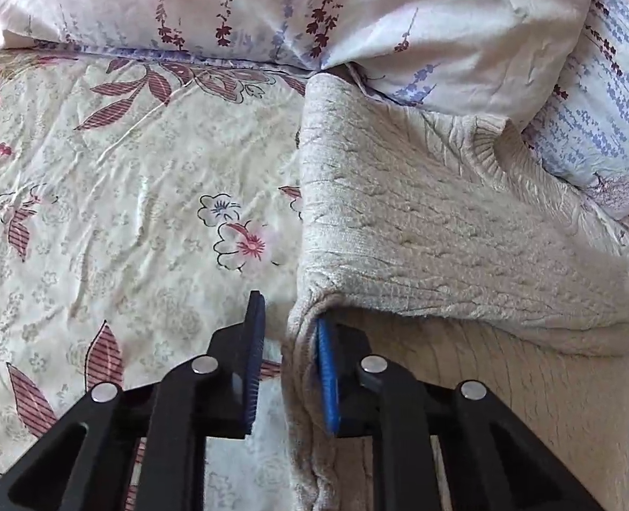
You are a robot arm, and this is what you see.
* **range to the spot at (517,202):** 20.9 cm.
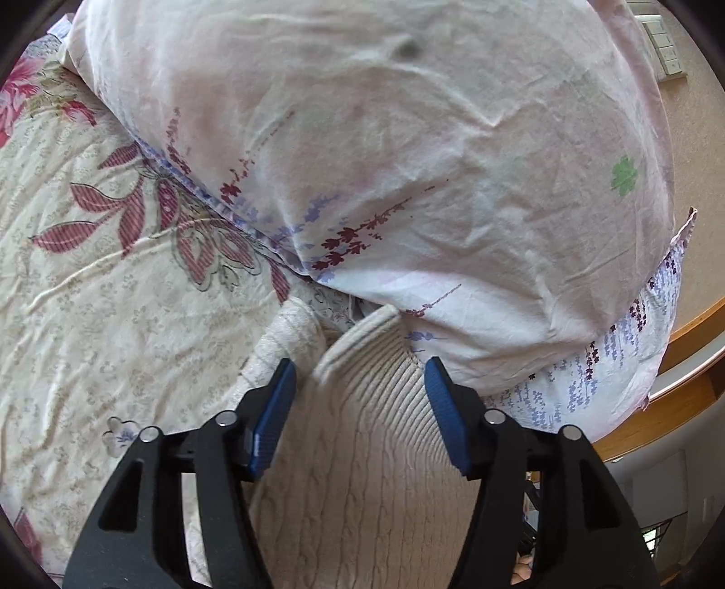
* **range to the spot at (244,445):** 6.6 cm.
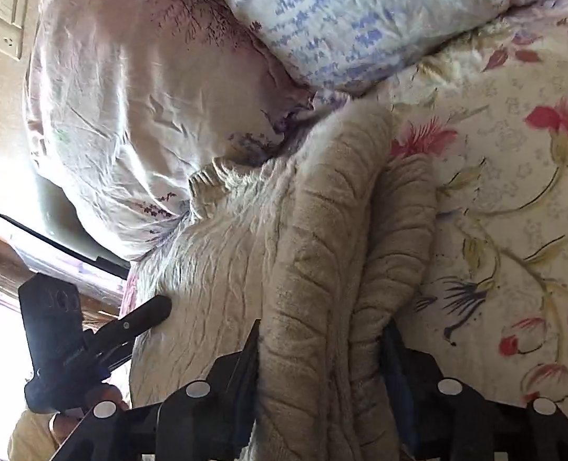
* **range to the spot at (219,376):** 8.5 cm.
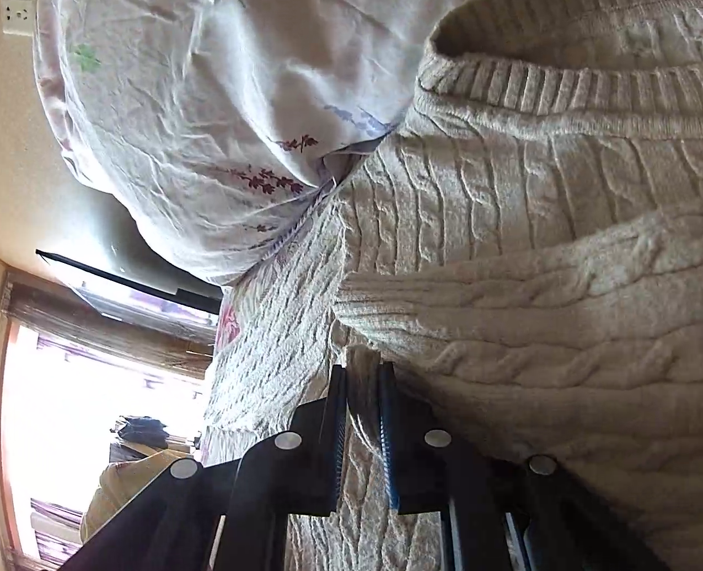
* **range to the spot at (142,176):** 20.1 cm.
